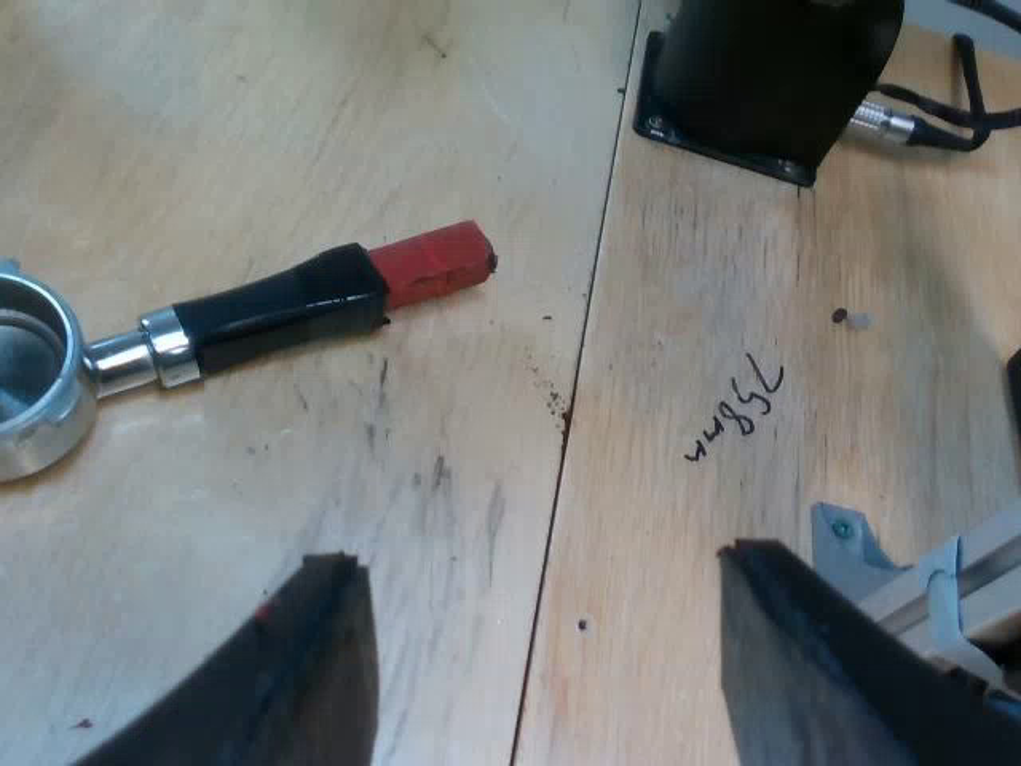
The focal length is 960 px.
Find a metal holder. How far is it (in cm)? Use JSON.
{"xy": [240, 316], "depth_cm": 33.1}
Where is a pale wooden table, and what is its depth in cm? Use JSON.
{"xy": [319, 144], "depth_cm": 41.7}
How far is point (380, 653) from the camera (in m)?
0.308
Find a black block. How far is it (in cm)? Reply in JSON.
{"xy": [766, 80], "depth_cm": 44.2}
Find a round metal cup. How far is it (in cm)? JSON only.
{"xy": [35, 391], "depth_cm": 30.6}
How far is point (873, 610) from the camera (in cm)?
30.7
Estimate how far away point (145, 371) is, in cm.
32.4
